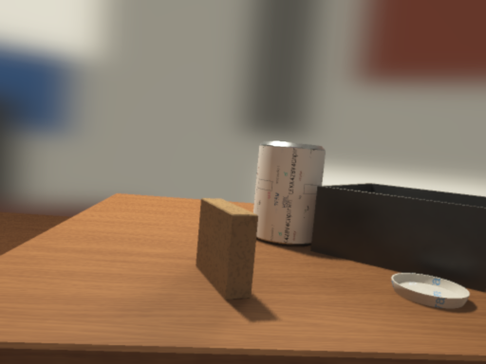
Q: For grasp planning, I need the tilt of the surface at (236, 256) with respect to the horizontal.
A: 90 deg
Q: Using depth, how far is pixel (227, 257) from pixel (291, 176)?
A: 6.7 inches
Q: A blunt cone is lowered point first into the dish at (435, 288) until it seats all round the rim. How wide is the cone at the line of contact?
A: 2.0 inches
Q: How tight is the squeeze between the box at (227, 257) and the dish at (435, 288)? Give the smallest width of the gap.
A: 4.5 inches
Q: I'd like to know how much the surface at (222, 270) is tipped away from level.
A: 90 deg
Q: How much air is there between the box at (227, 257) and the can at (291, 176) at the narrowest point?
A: 4.0 inches
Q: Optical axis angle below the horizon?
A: 4 deg
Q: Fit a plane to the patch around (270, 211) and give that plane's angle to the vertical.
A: 0 deg
